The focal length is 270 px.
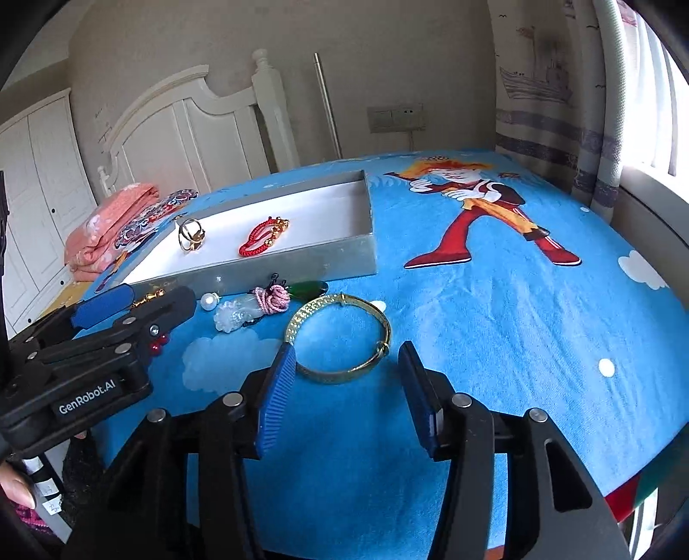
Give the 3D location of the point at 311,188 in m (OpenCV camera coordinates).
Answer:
(-0.045, -0.122, 0.318)

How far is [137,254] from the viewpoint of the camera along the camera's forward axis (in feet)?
1.242

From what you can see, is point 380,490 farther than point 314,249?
No

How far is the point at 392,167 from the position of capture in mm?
418

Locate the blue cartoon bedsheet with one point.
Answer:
(495,310)

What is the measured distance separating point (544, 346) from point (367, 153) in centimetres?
83.8

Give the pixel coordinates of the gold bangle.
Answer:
(340,334)

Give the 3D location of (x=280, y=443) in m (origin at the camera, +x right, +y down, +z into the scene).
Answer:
(-0.031, 0.073, 0.105)

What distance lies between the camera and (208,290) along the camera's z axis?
0.666ft

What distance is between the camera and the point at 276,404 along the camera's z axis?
0.278 feet

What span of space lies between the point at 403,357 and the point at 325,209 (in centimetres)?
22.6

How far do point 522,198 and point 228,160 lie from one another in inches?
39.66

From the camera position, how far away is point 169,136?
868 mm

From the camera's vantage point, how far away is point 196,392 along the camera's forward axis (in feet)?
0.439

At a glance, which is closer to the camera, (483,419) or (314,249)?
(483,419)

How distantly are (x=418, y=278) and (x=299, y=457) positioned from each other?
13.5 centimetres

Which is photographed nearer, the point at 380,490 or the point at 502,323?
the point at 380,490

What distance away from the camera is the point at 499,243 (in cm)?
19.3

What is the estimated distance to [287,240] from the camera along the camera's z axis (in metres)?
0.256
